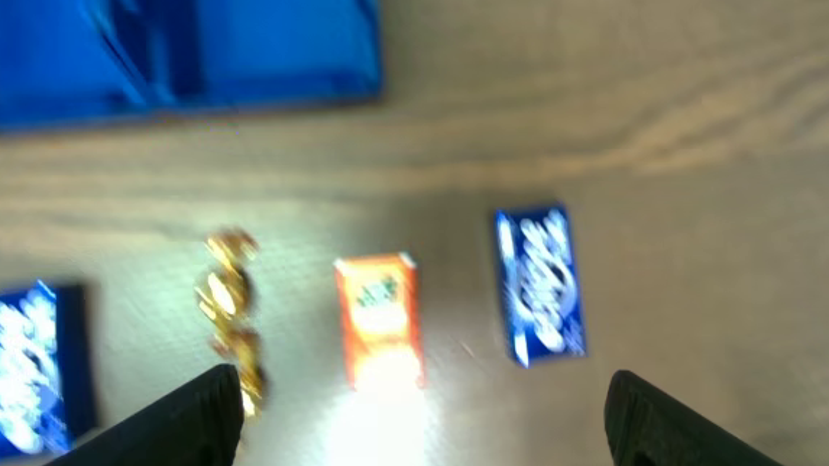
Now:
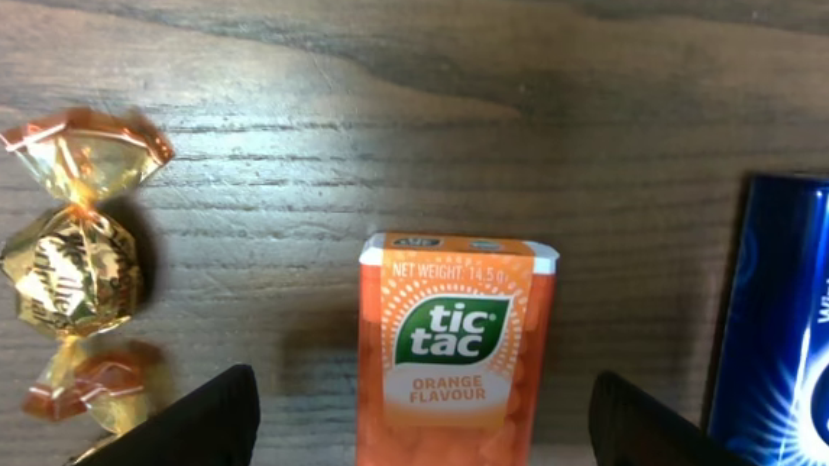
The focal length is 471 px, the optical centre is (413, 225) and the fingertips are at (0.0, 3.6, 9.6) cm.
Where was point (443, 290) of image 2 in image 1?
[371, 277]
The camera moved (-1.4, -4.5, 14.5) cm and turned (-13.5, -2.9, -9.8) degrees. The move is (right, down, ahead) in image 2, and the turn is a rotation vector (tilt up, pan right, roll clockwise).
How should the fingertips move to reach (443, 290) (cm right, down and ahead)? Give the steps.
In image 1: (371, 277)
Lens distortion: small
Corrected for the turn = (371, 277) rotated by (13.5, 2.9, 9.8) degrees = (396, 160)
Parallax in y = 160 - 290 = -130 px
Pixels from centre = 160 - 225 = -65 px
Depth = (focal length · move down - pixels from centre · move ahead) / parallax = (471 · (-4.5) - (-65) · 14.5) / (-130) = (-2119.5 - (-942.5)) / (-130) = -1177 / (-130) = 9.1 cm
Right of the camera = (x - centre x) · depth / focal length = (443 - 413) · 9.1 / 471 = 0.6 cm
Down from the camera = (y - centre y) · depth / focal length = (290 - 225) · 9.1 / 471 = 1.3 cm
From the fingertips = (right, down, depth) - fingertips = (0.6, 1.3, 9.1) - (0.0, 3.6, 9.6) = (0.6, -2.3, -0.5) cm
Is that point where the fingertips would close? no
